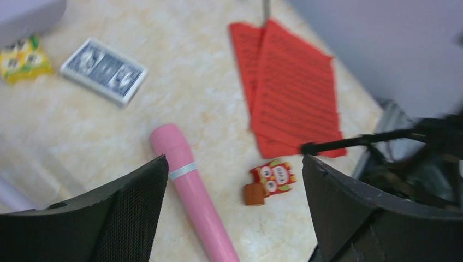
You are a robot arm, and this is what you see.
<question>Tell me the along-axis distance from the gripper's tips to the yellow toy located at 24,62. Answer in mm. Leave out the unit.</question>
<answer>164</answer>
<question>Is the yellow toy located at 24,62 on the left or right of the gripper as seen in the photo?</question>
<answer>left</answer>
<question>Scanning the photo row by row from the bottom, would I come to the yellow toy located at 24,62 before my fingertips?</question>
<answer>no</answer>
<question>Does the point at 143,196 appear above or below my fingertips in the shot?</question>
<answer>below</answer>
